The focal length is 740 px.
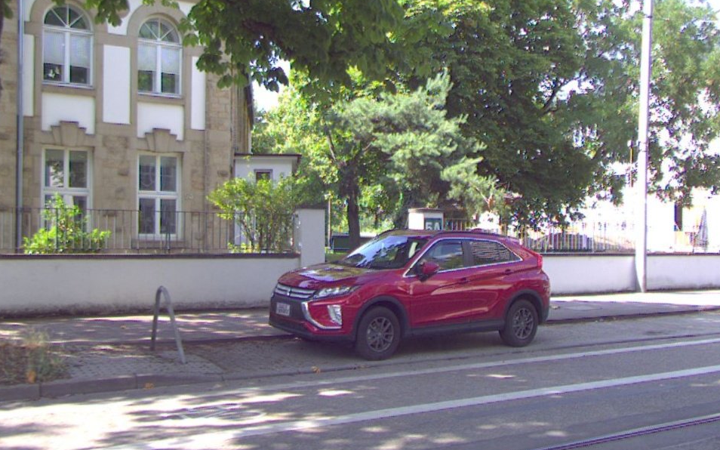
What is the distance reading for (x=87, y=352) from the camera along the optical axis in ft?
27.7

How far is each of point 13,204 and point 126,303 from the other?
249 inches

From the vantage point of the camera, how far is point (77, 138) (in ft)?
59.0

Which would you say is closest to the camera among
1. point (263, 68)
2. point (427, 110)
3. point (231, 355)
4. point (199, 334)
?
point (231, 355)

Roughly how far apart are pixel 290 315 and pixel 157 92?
11464mm

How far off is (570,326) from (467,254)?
3.26 meters

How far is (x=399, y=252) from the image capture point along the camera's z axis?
11.9m

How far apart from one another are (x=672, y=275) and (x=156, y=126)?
14742mm

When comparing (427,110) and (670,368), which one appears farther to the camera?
(427,110)

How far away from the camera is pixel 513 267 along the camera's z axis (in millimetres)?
11359

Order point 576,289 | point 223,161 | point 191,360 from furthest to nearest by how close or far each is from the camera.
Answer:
point 223,161 > point 576,289 > point 191,360

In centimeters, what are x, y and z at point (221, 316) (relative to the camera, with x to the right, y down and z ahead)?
(-227, 144, 1194)

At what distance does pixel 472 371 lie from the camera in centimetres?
867

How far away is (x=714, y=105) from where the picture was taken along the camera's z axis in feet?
99.8

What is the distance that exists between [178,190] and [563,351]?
40.0ft

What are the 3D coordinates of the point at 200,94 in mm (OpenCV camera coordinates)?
(-4362, -3397, 19927)

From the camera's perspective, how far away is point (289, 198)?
48.4 ft

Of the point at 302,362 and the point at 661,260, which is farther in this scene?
the point at 661,260

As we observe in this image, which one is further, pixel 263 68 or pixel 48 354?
pixel 263 68

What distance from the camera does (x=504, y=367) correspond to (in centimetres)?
896

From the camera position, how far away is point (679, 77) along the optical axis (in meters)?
32.6

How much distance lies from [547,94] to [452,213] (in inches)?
599

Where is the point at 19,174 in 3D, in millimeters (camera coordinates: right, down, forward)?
(-8189, -1158, 17152)
